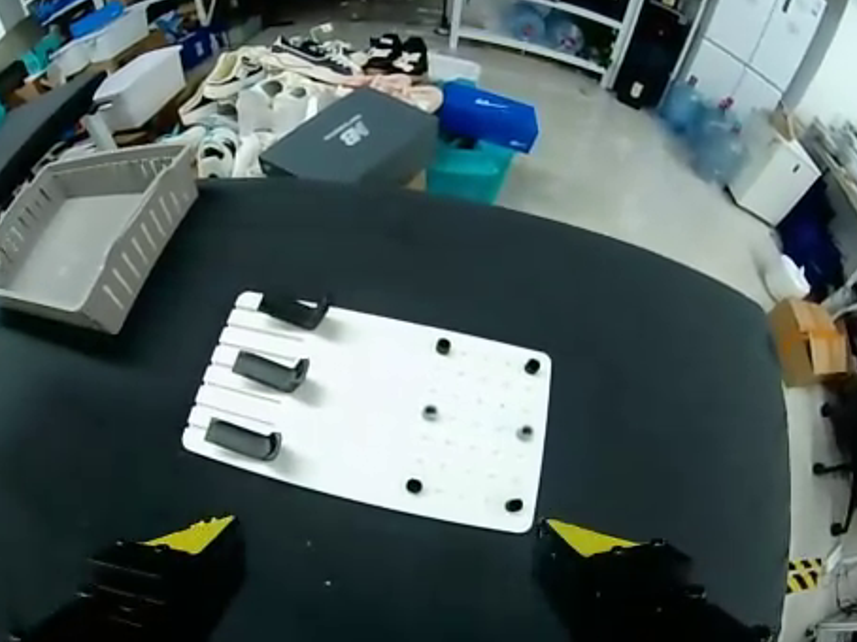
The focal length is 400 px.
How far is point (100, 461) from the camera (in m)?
0.305
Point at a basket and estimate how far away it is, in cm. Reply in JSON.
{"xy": [84, 235], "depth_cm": 42.0}
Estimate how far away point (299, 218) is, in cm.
41.3
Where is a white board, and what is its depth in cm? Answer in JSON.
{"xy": [359, 437], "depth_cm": 31.2}
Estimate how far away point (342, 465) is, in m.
0.304
